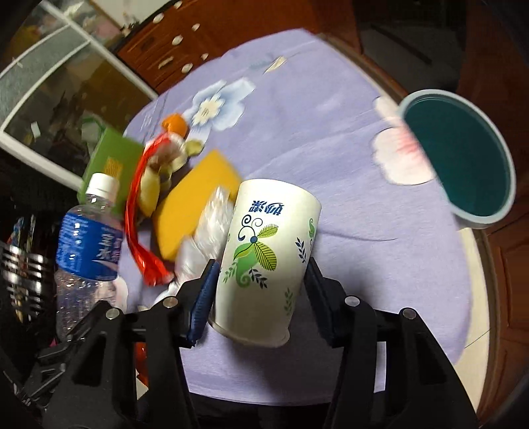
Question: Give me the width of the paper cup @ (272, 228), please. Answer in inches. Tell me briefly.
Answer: Just about 1.7 in.

